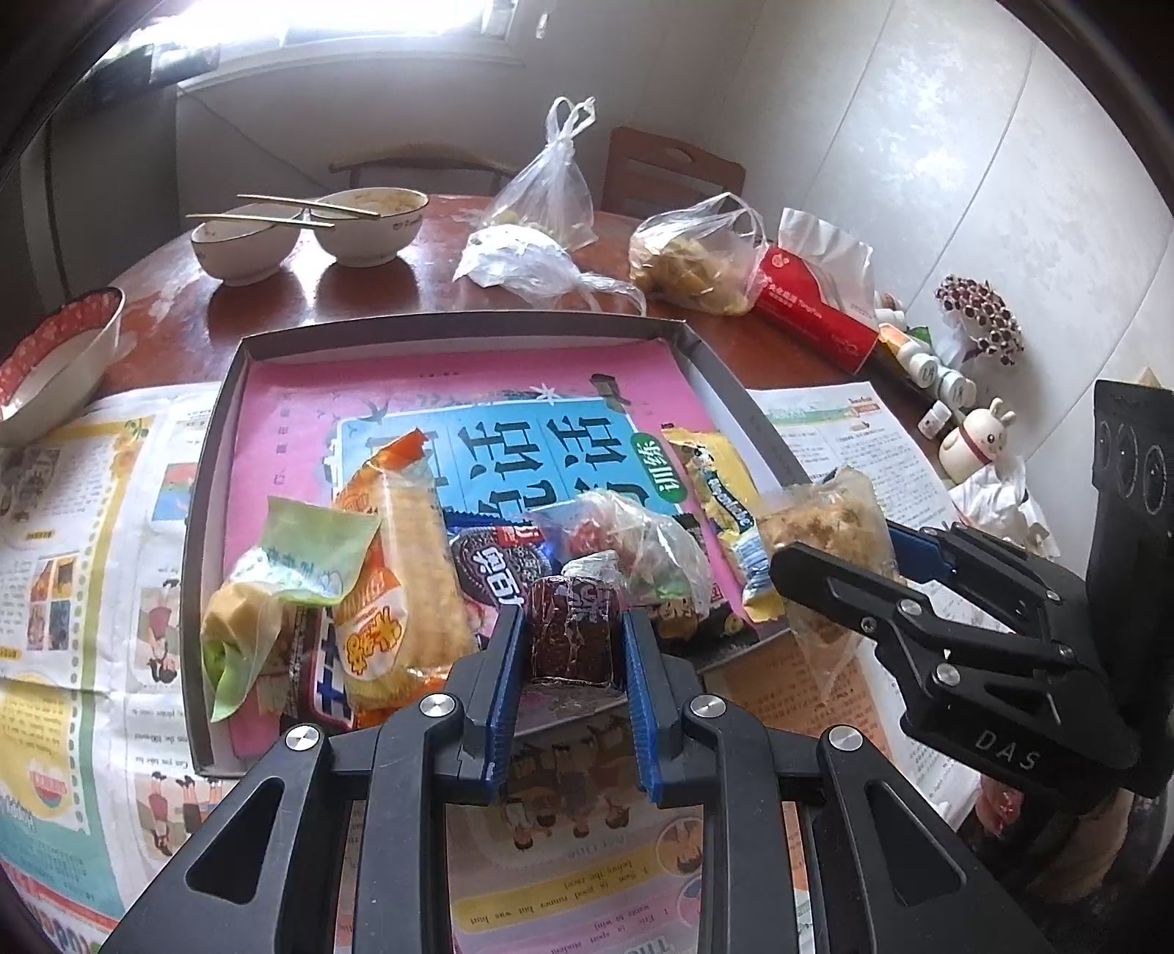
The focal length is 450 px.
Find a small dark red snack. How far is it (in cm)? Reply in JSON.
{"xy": [572, 614], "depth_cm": 10.8}
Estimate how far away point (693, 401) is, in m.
0.291
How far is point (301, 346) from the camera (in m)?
0.217
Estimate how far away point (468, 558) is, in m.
0.163
